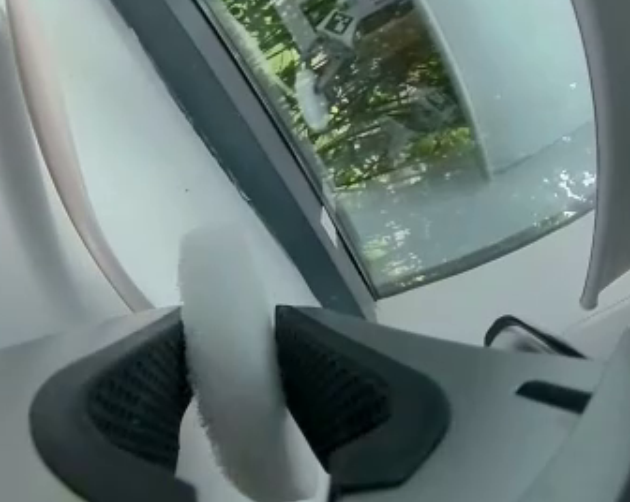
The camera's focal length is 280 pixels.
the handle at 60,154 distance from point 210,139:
148 mm
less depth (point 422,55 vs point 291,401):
Point 291,401
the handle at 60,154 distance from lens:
92 mm
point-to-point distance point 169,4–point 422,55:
354 mm
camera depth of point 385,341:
79 mm
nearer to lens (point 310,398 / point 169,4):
Point 310,398
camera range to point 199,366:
95 mm
